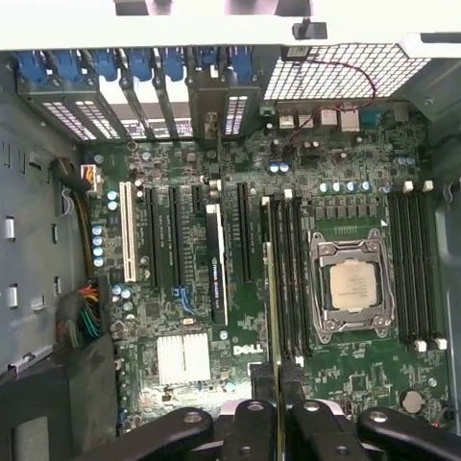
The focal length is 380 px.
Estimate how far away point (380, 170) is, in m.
0.366
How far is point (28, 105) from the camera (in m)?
0.242
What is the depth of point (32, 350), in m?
0.227
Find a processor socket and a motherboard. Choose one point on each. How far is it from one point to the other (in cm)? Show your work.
Processor socket: pixel (350, 284), depth ≈ 35.0 cm
Motherboard: pixel (187, 289), depth ≈ 33.5 cm
Gap in the image plane ≈ 14.7 cm
Depth gap = 35.0 − 33.5 = 1.5 cm
Distance = √(gap in the image plane² + depth gap²) = √(14.7² + 1.5²) = 14.8 cm
